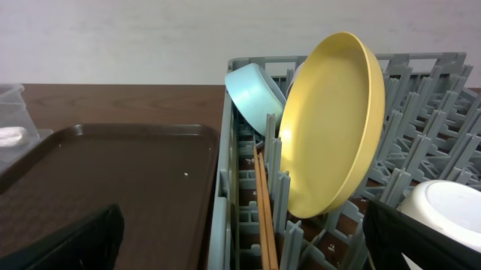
Q: The gripper must shift which way to line up with the plate at (330, 119), left or right?
A: right
Q: How far must I push the gripper forward so the fingertips line up with the plate at (330, 119) (centimetres)?
A: 16.9
